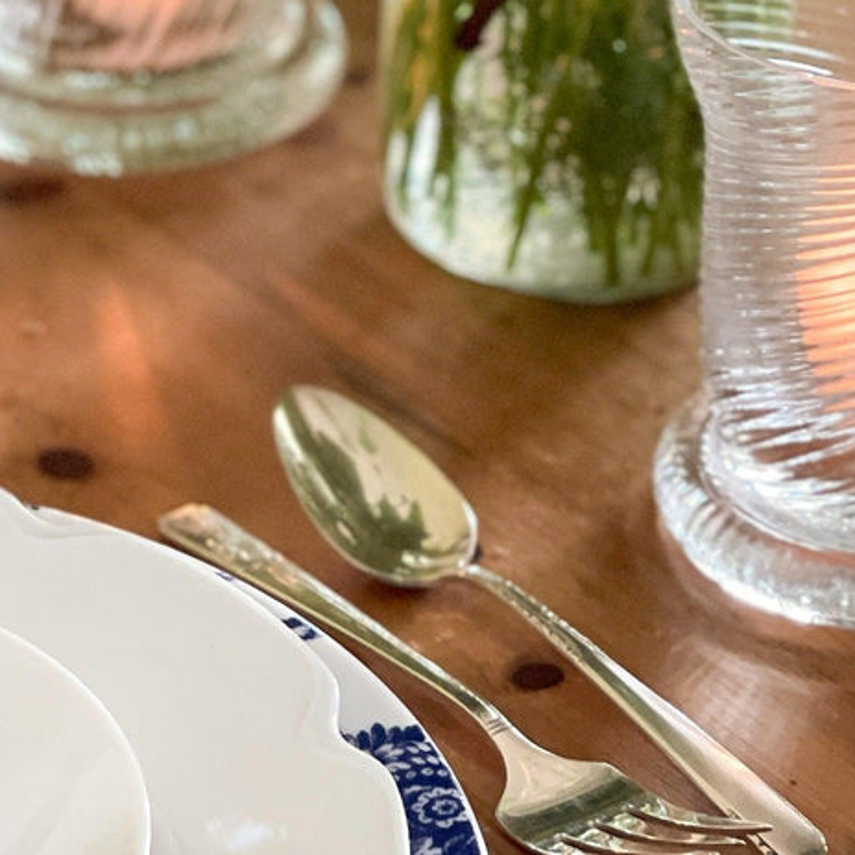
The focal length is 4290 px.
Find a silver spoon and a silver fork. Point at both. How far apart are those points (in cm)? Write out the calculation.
Silver spoon: pixel (440, 543), depth: about 68.0 cm
Silver fork: pixel (534, 772), depth: about 63.1 cm
Offset in the image plane: about 3.1 cm
Depth offset = 68.0 - 63.1 = 4.9 cm
Straight-line distance = sqrt(offset in the image plane^2 + depth offset^2) = sqrt(3.1^2 + 4.9^2) = 5.8 cm
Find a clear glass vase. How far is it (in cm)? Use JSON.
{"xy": [835, 320], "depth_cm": 66.8}
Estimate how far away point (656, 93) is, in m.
0.741
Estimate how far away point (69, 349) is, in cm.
74.7
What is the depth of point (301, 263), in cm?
77.2
